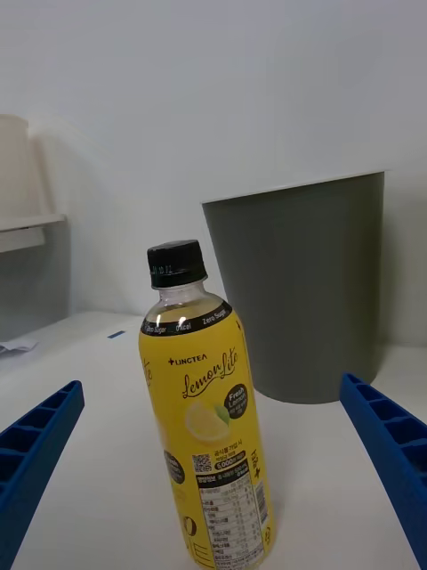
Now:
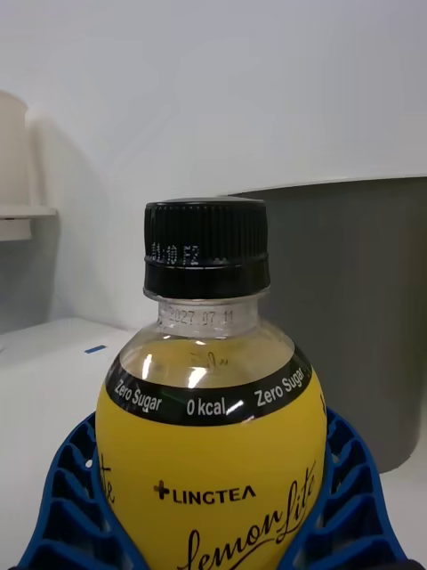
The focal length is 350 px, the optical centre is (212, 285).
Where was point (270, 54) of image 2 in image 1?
[237, 68]
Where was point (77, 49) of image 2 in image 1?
[68, 69]
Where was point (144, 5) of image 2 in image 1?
[125, 29]
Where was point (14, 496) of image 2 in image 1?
[77, 440]
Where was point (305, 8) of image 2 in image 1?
[261, 29]
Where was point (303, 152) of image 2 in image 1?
[273, 149]
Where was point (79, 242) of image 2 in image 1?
[89, 242]
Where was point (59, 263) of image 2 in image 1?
[72, 262]
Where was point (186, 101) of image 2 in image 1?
[171, 112]
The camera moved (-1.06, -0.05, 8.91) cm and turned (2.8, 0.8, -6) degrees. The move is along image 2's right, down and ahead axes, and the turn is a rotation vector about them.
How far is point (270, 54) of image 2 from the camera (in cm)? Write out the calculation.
Same point in image 1: (237, 68)
Lens distortion: small
Without the rotation = (237, 68) rotated by (-2.8, -0.8, 6) degrees = (252, 95)
Shift in y = 95 - 54 = 41 px
Pixels from centre = 95 - 285 = -190 px
Depth = (focal length * move down - pixels from centre * move ahead) / shift = (350 * (-0.05) - (-190) * 8.91) / 41 = (-17.5 - (-1692.9)) / 41 = 1675.4 / 41 = 40.9 cm
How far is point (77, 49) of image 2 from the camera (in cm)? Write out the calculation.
Same point in image 1: (68, 69)
Lens distortion: small
Without the rotation = (68, 69) rotated by (-2.8, -0.8, 6) degrees = (89, 77)
Shift in y = 77 - 49 = 28 px
Pixels from centre = 77 - 285 = -208 px
Depth = (focal length * move down - pixels from centre * move ahead) / shift = (350 * (-0.05) - (-208) * 8.91) / 28 = (-17.5 - (-1853.28)) / 28 = 1835.78 / 28 = 65.6 cm
